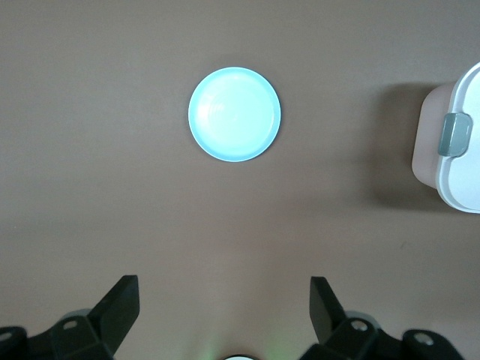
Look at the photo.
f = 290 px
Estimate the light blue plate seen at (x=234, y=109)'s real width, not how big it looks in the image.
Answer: 18.4 cm
